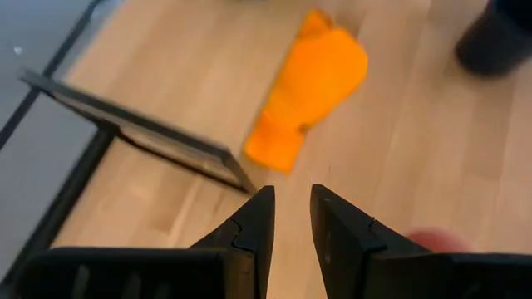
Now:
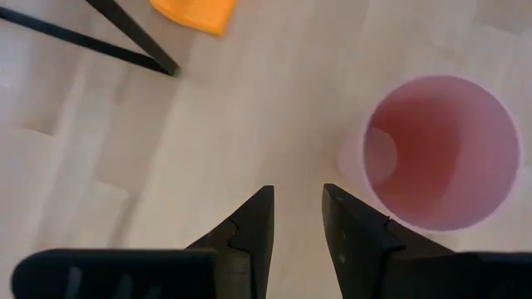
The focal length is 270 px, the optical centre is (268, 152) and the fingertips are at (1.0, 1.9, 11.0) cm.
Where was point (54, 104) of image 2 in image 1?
[173, 211]
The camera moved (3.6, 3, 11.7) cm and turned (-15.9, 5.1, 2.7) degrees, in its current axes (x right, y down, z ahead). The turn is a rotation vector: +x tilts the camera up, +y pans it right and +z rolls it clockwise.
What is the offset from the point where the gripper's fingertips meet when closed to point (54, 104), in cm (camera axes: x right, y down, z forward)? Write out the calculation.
In image 1: (173, 211)
Lens distortion: small
Corrected for the turn = (173, 211) rotated by (15.9, -5.1, -2.7) degrees = (149, 141)
Disparity in x = 149 − 54 = 95 px
Pixels from centre = 149 − 268 = -119 px
Depth = (focal length × move right − pixels from centre × move ahead) / disparity = (270 × 3.6 − (-119) × 11.7) / 95 = (972 − (-1392.3)) / 95 = 2364.3 / 95 = 24.9 cm
Right of the camera ≈ -20.0 cm
Down from the camera ≈ -4.5 cm
Offset = (right, down, depth) − fingertips = (-20.0, -4.5, 24.9) − (1.0, 1.9, 11.0) = (-21.0, -6.4, 13.9) cm
Would the fingertips close on that exact spot? no
